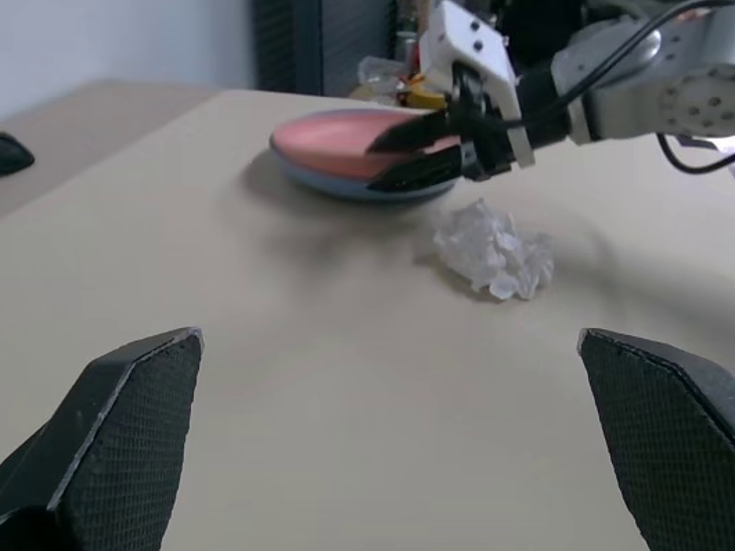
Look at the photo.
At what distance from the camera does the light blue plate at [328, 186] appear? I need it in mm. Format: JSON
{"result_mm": 447}

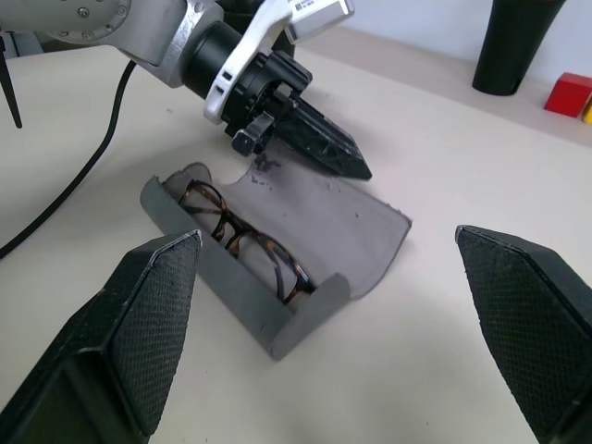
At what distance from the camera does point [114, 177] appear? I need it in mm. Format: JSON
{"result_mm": 303}

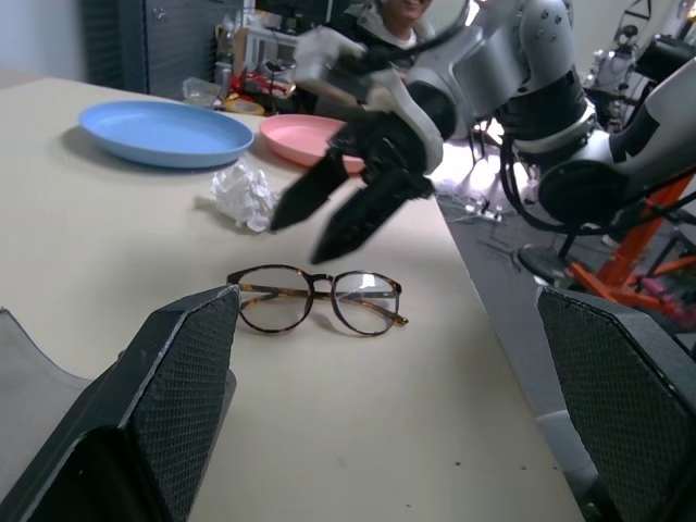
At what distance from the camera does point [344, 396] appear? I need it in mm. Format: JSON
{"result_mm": 244}

